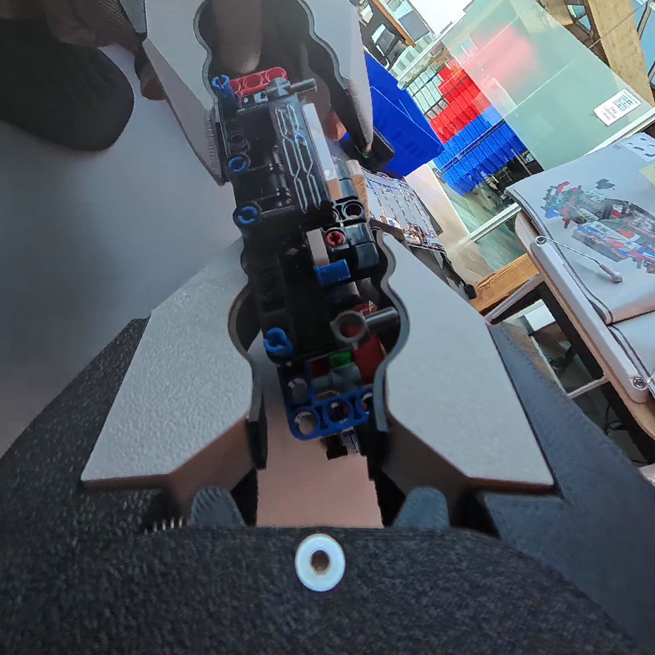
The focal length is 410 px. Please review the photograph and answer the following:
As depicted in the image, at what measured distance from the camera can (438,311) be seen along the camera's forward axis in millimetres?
97

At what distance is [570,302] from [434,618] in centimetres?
51.5

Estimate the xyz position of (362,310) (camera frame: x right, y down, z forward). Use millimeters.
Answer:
(10, -6, 112)

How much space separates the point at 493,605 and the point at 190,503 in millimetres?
44

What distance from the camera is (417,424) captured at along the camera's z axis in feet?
0.242

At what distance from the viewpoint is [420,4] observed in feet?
8.536

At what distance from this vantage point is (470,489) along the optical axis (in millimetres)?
67

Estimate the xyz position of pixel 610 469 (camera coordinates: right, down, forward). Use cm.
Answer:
(4.4, 2.1, 6.8)

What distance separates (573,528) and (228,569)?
46 millimetres

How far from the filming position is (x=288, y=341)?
0.337 ft

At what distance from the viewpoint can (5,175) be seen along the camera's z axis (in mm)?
227

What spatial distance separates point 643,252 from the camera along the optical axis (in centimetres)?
46.8

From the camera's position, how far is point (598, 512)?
63 mm

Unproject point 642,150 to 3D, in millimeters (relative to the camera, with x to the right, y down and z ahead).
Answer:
(415, -238, 520)

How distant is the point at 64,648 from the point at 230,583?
0.056 ft

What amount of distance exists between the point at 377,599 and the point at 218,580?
0.060 feet

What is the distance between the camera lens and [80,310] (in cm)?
22.5
